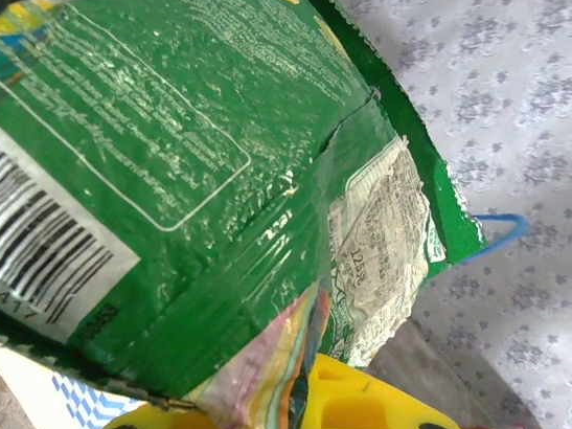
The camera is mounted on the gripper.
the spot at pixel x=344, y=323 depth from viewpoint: 98 millimeters
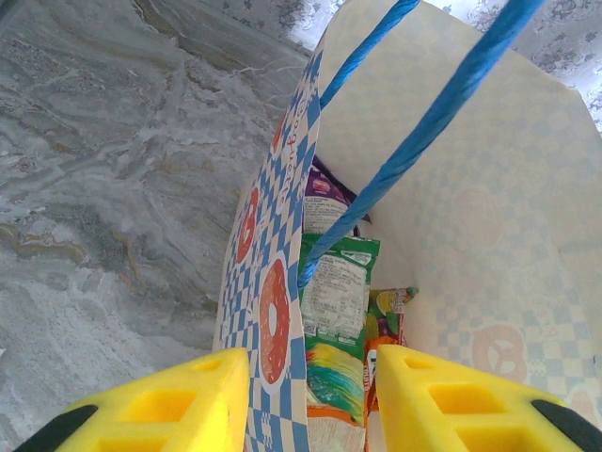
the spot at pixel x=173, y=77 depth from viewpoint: 438 millimeters
